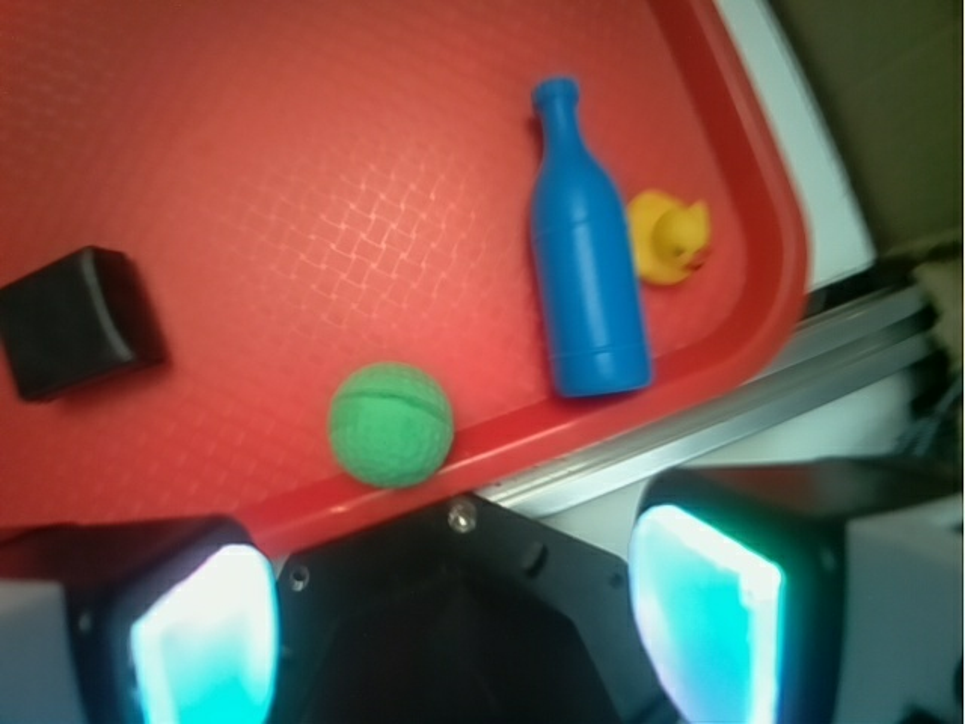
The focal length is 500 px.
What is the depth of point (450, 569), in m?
0.170
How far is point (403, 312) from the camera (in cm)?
18.9
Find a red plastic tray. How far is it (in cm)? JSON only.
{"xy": [309, 172], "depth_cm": 18.7}
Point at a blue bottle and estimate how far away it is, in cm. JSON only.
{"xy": [581, 240], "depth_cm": 16.2}
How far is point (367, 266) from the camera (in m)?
0.188
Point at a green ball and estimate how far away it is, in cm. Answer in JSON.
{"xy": [389, 415], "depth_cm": 15.0}
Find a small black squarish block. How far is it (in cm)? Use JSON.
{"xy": [79, 325], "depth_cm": 16.1}
